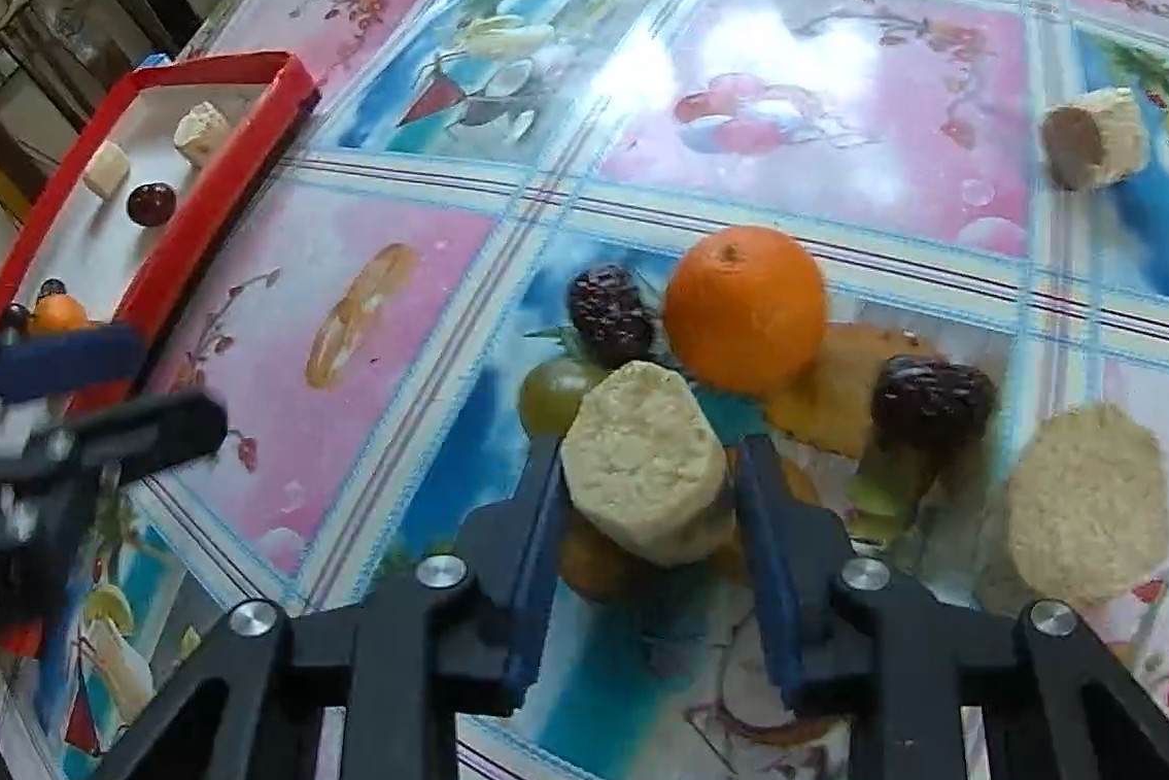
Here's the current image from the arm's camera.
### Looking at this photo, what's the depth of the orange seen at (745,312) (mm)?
about 123 mm

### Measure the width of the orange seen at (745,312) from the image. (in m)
about 0.033 m

